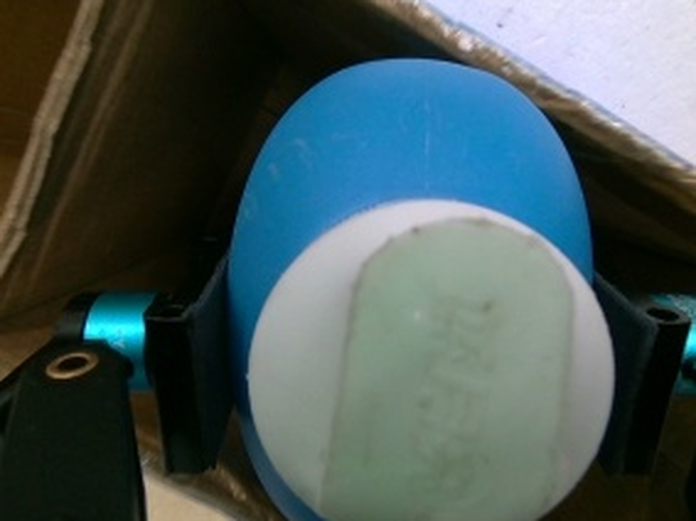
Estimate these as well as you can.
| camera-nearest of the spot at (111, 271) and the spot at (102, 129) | spot at (102, 129) |
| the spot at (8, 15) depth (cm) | 20 |
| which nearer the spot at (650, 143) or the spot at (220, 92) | spot at (650, 143) |
